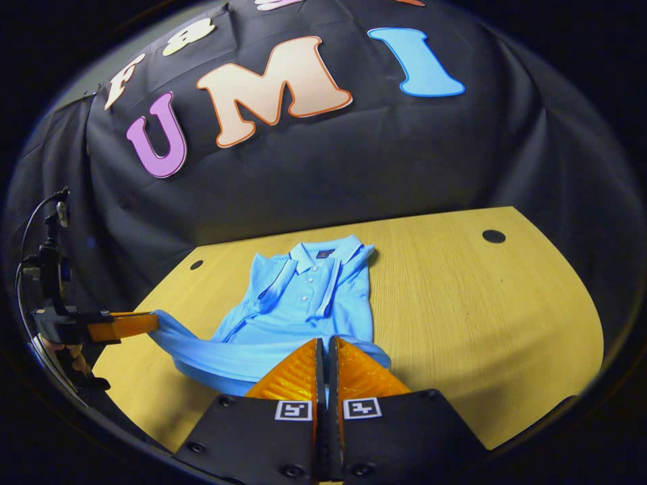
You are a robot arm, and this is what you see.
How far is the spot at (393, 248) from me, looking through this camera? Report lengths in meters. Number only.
0.420

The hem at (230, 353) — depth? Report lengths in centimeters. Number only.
14.8

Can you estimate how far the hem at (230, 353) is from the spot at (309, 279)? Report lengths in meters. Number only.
0.243

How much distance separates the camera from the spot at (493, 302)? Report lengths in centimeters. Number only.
23.3

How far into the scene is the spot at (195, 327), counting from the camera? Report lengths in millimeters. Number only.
339

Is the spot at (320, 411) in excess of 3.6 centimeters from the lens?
Yes.

